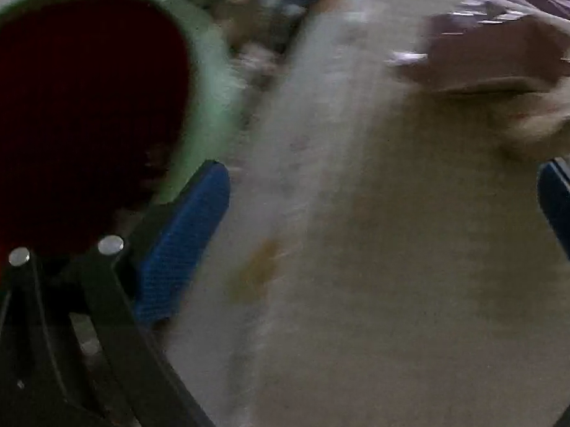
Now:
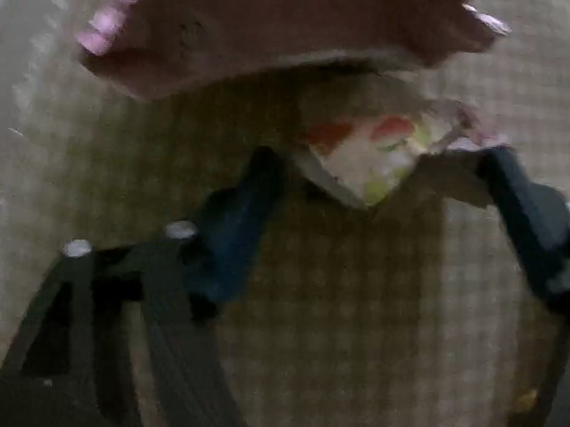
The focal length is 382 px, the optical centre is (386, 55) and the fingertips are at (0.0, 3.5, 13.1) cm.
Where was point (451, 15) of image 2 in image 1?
[562, 63]
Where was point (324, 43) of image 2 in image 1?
[506, 73]
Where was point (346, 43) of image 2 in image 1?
[515, 74]
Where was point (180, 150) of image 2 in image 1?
[423, 129]
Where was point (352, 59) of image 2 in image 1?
[517, 81]
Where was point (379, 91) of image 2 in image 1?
[533, 99]
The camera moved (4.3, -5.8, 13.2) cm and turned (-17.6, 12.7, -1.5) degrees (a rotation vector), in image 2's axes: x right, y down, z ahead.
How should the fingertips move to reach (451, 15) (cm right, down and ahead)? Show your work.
In image 1: (562, 63)
Lens distortion: too large to triangulate
Depth by eye ≈ 12.9 cm
Right of the camera = (x - centre x) * depth / focal length = (451 - 386) * 12.9 / 382 = 2.2 cm
Down from the camera = (y - centre y) * depth / focal length = (15 - 55) * 12.9 / 382 = -1.4 cm
From the fingertips = (right, down, depth) - fingertips = (2.2, -1.4, 12.9) - (0.0, 3.5, 13.1) = (2.2, -4.9, -0.2) cm
Would the fingertips close on that exact spot? no
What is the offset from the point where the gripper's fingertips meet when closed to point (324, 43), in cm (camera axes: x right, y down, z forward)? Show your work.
In image 1: (506, 73)
Lens distortion: too large to triangulate
Depth by eye ≈ 11.6 cm
Right of the camera = (x - centre x) * depth / focal length = (324 - 386) * 11.6 / 382 = -1.9 cm
Down from the camera = (y - centre y) * depth / focal length = (43 - 55) * 11.6 / 382 = -0.4 cm
From the fingertips = (right, down, depth) - fingertips = (-1.9, -0.4, 11.6) - (0.0, 3.5, 13.1) = (-1.9, -3.9, -1.5) cm
Would the fingertips close on that exact spot? no
